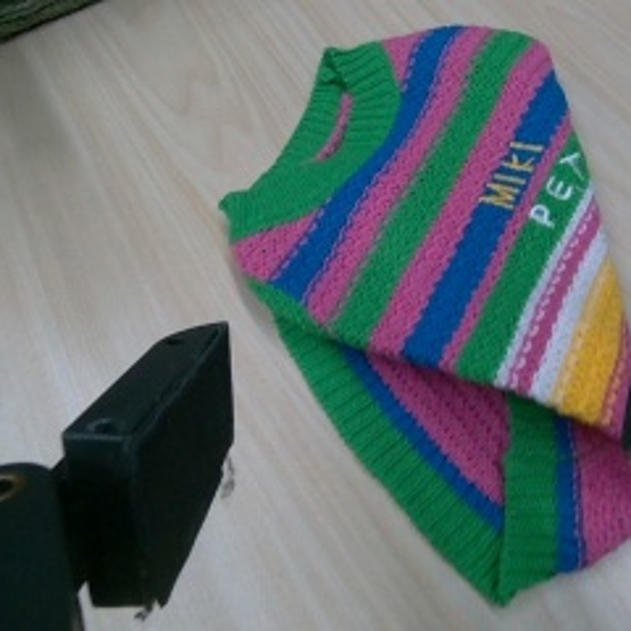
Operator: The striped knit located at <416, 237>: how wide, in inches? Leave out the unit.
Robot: 4.6
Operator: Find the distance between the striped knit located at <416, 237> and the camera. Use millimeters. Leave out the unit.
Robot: 217
